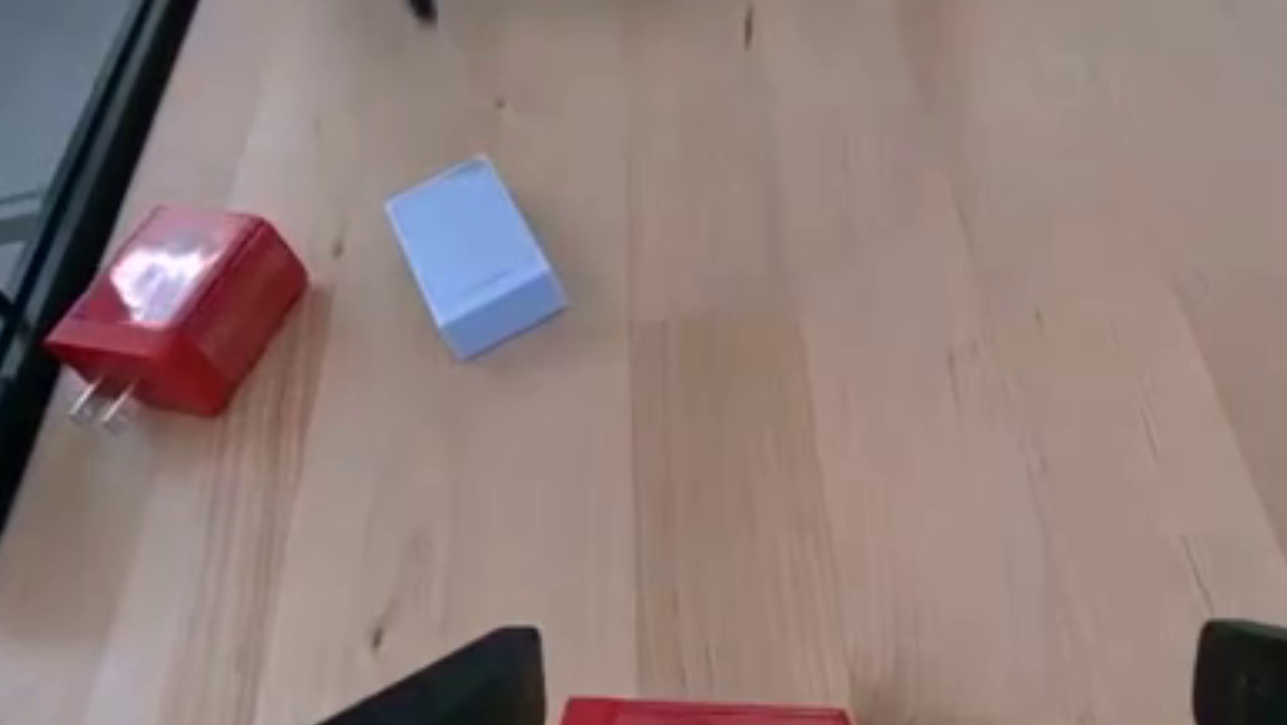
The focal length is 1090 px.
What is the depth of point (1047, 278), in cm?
28.2
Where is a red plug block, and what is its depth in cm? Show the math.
Pixel: (178, 312)
Edge pixels: (110, 403), (258, 222)
Size in pixels = sqrt((258 - 110)^2 + (403 - 222)^2) = 234 px
Physical size: about 7.0 cm
Distance from the camera = focal length * physical size / size in pixels = 1090 * 7.0 / 234 = 32.6 cm
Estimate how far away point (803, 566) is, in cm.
24.9
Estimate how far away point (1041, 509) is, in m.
0.245
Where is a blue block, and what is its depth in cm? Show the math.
Pixel: (493, 292)
Edge pixels: (420, 284), (526, 228)
Size in pixels = sqrt((526 - 420)^2 + (284 - 228)^2) = 120 px
Physical size: about 3.4 cm
Distance from the camera = focal length * physical size / size in pixels = 1090 * 3.4 / 120 = 30.9 cm
